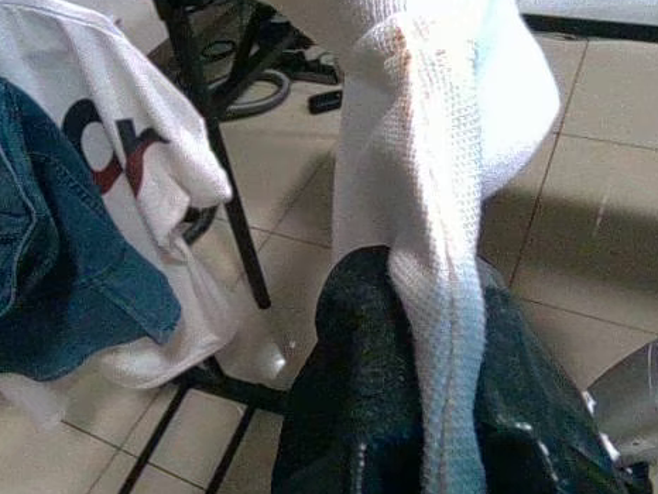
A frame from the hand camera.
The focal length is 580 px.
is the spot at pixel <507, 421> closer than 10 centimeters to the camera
Yes.
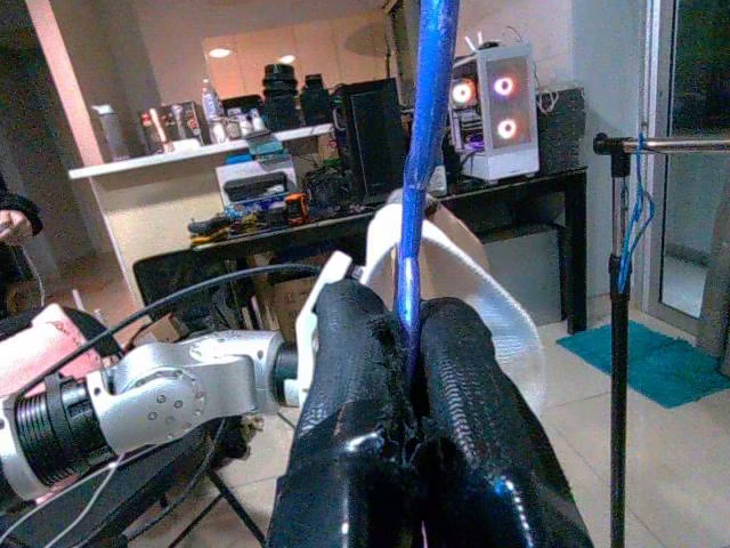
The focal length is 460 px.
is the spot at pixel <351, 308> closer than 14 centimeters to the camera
Yes.
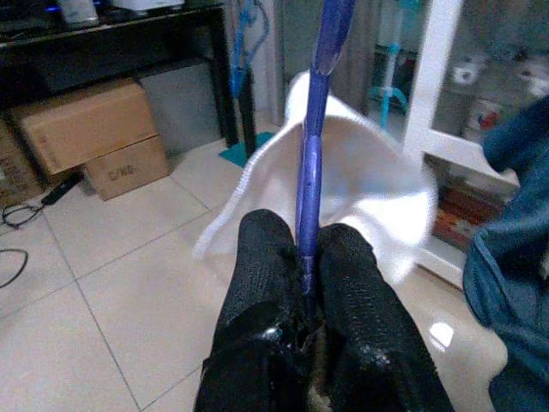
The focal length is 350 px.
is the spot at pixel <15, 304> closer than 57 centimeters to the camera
No.
